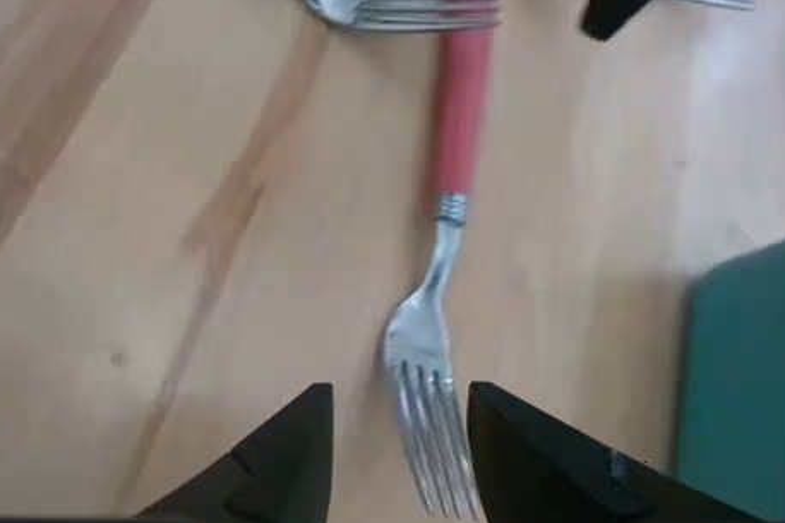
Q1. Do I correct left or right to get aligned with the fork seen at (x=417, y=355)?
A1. Right.

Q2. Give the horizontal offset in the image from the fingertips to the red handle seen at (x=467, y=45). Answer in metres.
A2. Right 0.032 m.

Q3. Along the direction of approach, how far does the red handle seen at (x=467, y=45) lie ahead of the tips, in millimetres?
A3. ~123 mm.

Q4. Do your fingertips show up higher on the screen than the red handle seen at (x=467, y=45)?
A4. No.

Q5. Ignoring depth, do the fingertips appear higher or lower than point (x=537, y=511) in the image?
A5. Higher.

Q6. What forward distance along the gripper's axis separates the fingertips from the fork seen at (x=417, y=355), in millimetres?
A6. ~56 mm.

